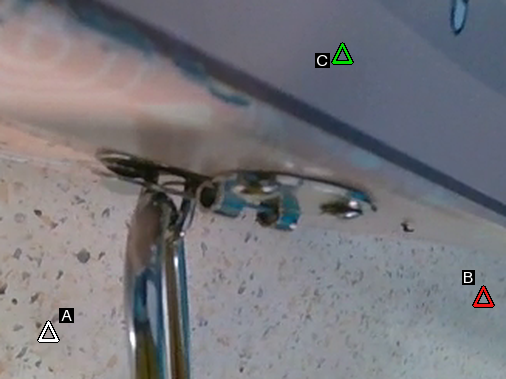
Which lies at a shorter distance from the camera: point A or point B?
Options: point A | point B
point A
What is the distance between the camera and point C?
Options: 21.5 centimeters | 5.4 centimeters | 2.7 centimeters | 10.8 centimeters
5.4 centimeters
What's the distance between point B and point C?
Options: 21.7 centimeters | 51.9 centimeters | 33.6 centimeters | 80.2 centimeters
33.6 centimeters
